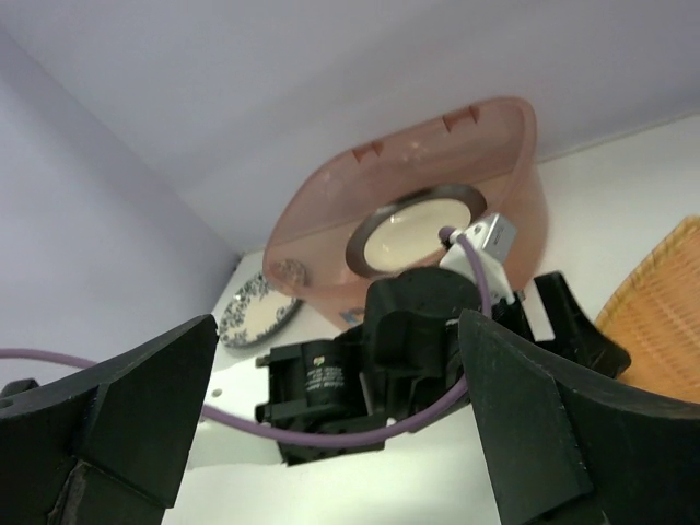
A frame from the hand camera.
Checking: how far is point (x=201, y=471) from point (x=429, y=94) in inches? Answer in JSON. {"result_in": 26.9}
I need to know if point (x=611, y=265) is closer than 30 inches to the camera. Answer in JSON. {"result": true}
Depth comparison between point (x=305, y=125) and point (x=201, y=471): which is farther? Answer in JSON. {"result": "point (x=305, y=125)"}
